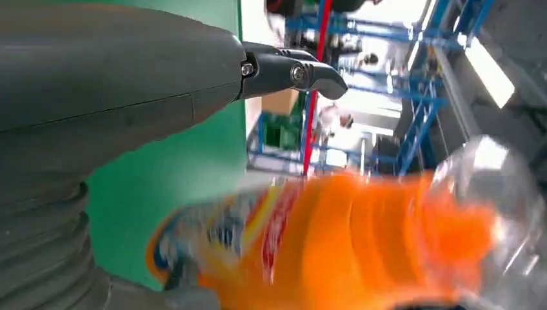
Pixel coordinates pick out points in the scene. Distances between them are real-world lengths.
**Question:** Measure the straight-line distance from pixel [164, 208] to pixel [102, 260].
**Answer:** Straight line: 149 millimetres.

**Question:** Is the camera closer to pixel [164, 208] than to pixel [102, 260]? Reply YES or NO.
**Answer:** NO

